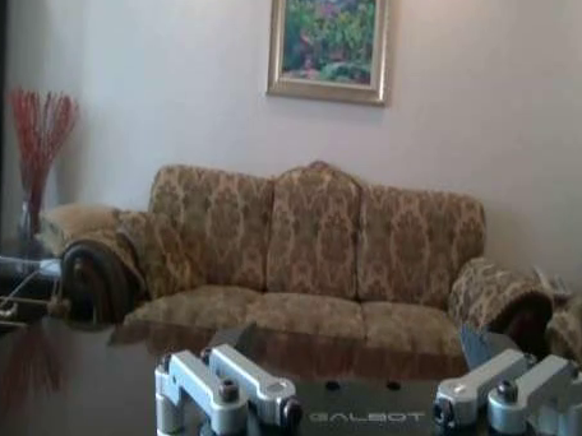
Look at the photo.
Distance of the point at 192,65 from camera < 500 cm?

Yes.

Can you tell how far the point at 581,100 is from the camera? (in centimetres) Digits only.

258

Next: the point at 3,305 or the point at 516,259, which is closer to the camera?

point at 3,305

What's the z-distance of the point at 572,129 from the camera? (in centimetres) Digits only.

260

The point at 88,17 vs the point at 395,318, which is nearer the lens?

point at 395,318

